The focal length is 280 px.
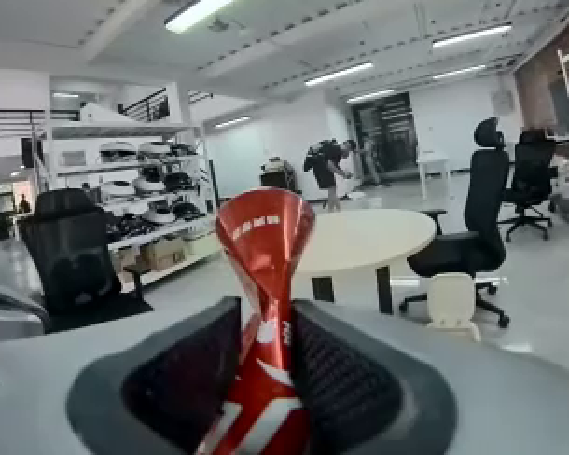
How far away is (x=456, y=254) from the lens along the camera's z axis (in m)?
1.403

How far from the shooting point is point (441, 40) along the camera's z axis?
3.044m

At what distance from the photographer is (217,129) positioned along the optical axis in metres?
5.439

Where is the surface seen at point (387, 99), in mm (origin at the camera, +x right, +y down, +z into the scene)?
(2019, -2375, 4872)

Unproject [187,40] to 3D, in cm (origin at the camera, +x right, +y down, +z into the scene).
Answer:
(-112.9, -213.9, 266.2)

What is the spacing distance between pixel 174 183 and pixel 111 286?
175.9cm

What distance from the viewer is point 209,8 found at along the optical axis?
1.660 meters

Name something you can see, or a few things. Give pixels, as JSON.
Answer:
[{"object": "can", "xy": [254, 413]}]

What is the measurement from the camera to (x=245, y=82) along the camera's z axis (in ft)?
14.674

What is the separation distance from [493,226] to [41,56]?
3943mm

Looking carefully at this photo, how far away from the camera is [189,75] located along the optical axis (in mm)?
3507

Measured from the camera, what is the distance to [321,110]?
4674mm

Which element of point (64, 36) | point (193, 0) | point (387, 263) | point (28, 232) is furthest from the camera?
point (64, 36)

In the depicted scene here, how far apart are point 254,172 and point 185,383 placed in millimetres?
5634

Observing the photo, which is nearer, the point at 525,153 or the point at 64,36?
the point at 64,36

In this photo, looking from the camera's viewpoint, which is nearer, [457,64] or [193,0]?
[193,0]

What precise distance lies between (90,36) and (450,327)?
3597mm

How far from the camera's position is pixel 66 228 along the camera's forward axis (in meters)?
1.331
